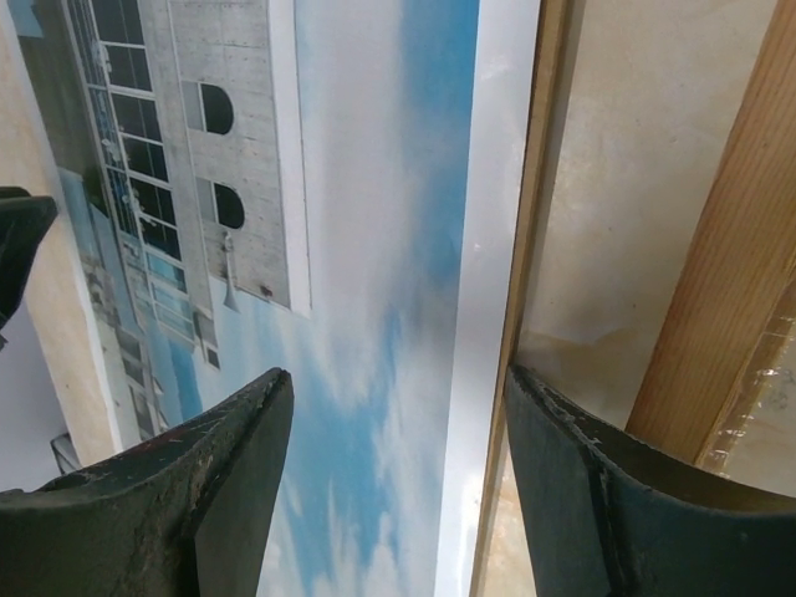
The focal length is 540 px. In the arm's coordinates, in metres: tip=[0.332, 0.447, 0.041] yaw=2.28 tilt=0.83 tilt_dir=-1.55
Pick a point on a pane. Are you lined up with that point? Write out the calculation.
Pane: at (153, 198)
Spot straight below the gripper: (438, 353)
Offset right in the image ≈ -0.153 m
Offset up in the image ≈ 0.029 m
Image right, in the arm's axes = (cos(yaw), sin(yaw)) = (cos(2.28), sin(2.28)) = (-0.651, 0.759)
Image up, in the arm's axes = (-sin(yaw), cos(yaw)) = (-0.759, -0.651)
Move = offset right * image right + offset up * image up = -0.153 * (-0.651, 0.759) + 0.029 * (-0.759, -0.651) = (0.078, -0.135) m
Goal = tip + move = (0.332, 0.447) + (0.078, -0.135) = (0.410, 0.312) m
Length of the move = sqrt(0.078^2 + (-0.135)^2) = 0.156 m
Lined up (within 0.02 m)? 0.156 >= 0.02, so no
